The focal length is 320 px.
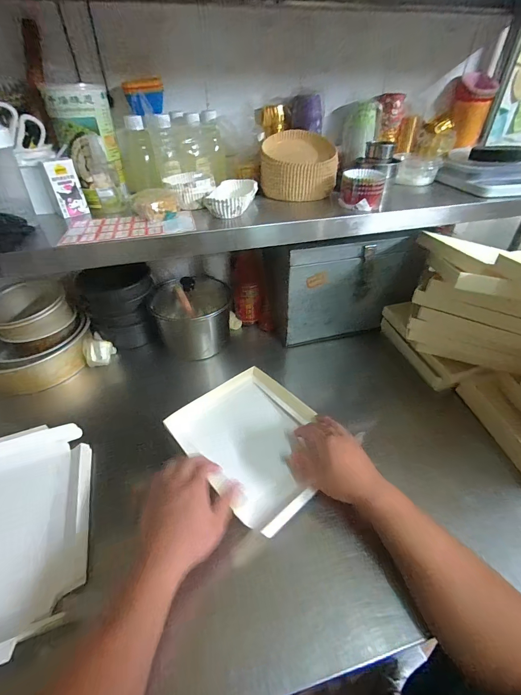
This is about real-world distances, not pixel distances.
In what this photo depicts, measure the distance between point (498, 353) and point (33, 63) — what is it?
93.9cm

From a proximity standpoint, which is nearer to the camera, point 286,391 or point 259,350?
point 286,391

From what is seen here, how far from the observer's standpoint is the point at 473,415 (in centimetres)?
61.6

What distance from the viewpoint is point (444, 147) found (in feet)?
2.407

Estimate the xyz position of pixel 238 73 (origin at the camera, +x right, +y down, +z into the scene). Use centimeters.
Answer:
(-4.5, -56.0, 64.9)

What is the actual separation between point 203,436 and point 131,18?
771mm

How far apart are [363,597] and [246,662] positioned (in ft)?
0.515

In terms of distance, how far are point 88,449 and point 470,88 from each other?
1106mm

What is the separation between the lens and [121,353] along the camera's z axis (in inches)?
29.84

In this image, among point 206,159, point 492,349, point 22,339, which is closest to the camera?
point 492,349

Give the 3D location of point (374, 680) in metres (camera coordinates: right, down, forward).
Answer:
(0.305, 0.886, 0.847)

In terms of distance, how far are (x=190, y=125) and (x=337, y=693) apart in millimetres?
1429

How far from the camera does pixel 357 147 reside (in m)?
0.716

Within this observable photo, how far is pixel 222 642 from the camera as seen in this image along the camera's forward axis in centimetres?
37.7

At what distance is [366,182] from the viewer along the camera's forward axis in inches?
21.59

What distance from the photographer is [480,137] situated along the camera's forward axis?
2.576 feet

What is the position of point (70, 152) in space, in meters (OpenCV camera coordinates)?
(-0.329, -0.338, 0.551)

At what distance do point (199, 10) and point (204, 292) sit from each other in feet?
1.754

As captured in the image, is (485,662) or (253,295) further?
(253,295)

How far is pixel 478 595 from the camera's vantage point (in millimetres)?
351

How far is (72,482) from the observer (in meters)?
0.507

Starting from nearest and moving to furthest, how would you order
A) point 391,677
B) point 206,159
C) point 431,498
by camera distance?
point 431,498
point 206,159
point 391,677

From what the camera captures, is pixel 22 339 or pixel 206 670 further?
pixel 22 339
